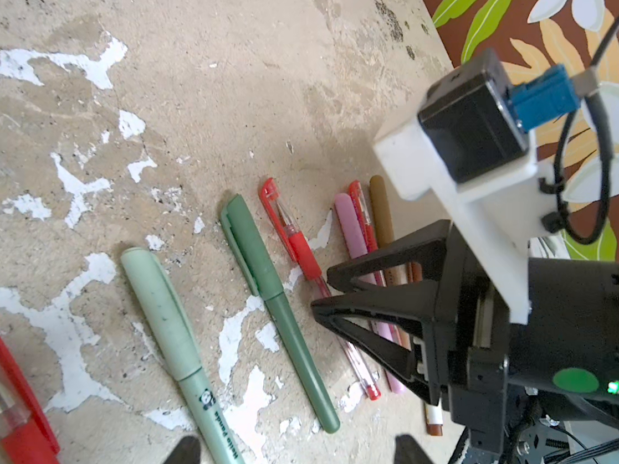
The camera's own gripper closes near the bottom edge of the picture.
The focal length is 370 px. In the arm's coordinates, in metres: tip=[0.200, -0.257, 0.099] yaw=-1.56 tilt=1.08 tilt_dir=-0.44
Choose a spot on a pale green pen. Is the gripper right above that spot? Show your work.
Pale green pen: at (223, 438)
Going straight down, the gripper lands at: (159, 456)
Offset right in the image ≈ 0.024 m
Offset up in the image ≈ 0.006 m
Image right, in the arm's axes = (cos(yaw), sin(yaw)) = (cos(-1.56), sin(-1.56)) = (0.011, -1.000)
Image up, in the arm's axes = (-sin(yaw), cos(yaw)) = (1.000, 0.011)
Move = offset right × image right + offset up × image up = 0.024 × (0.011, -1.000) + 0.006 × (1.000, 0.011) = (0.006, -0.024) m
Target = tip + move = (0.200, -0.257) + (0.006, -0.024) = (0.206, -0.281) m
Distance to move = √(0.006² + (-0.024)²) = 0.025 m
Lined up (within 0.02 m)? 0.025 ≥ 0.02, so no
